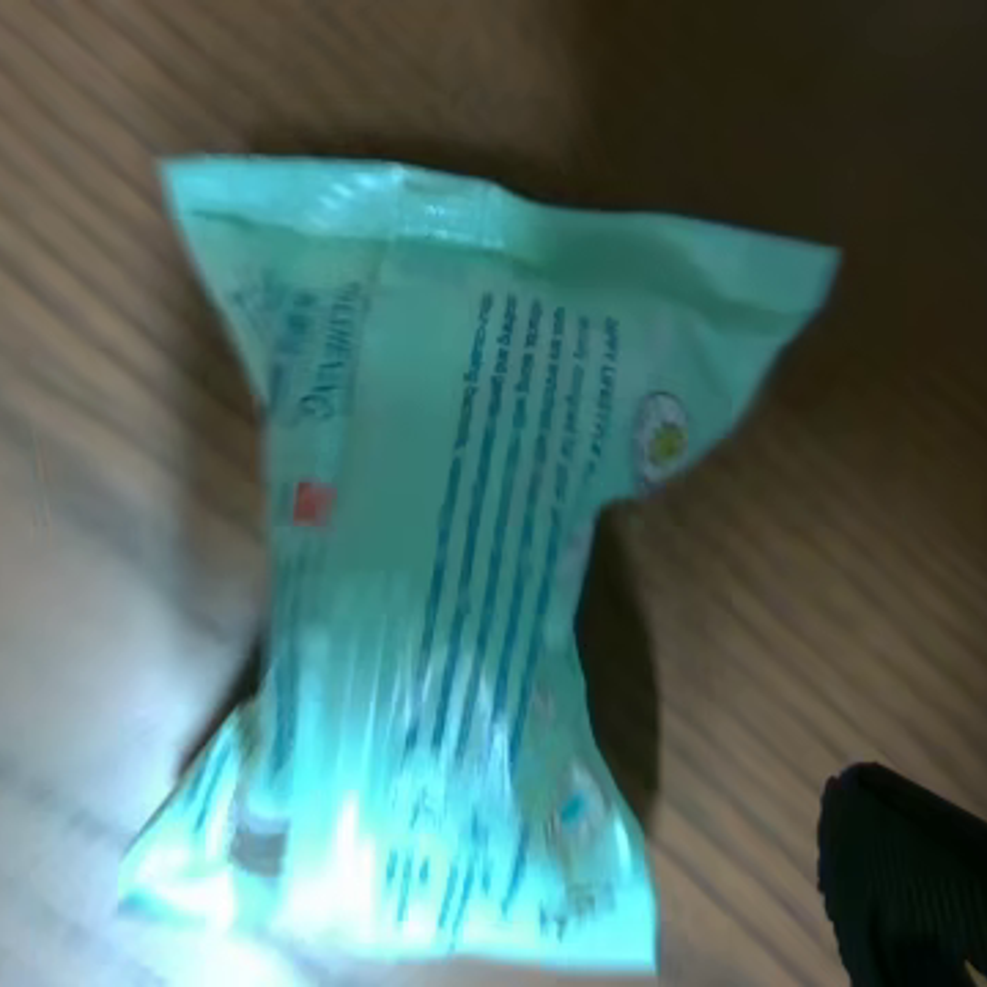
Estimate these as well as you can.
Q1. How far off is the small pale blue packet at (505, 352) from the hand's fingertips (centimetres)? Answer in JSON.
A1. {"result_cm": 5.4}

